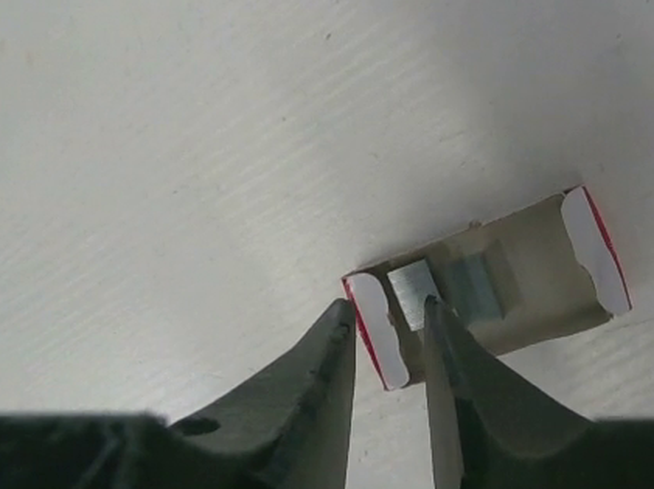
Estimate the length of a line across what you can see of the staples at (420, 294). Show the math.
Real size ≈ 1.3 cm
Edge pixels: (400, 303), (437, 287)
Size in the image = √((437 − 400)² + (303 − 287)²) = 40 px
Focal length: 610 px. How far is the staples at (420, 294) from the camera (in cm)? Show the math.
Depth = focal length × real size ÷ size in the image = 610 × 1.3 ÷ 40 = 19.8 cm
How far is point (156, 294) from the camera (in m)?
0.207
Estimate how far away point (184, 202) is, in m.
0.199
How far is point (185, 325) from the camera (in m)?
0.206
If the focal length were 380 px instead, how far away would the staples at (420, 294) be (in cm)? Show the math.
Depth = focal length × real size ÷ size in the image = 380 × 1.3 ÷ 40 = 12.3 cm
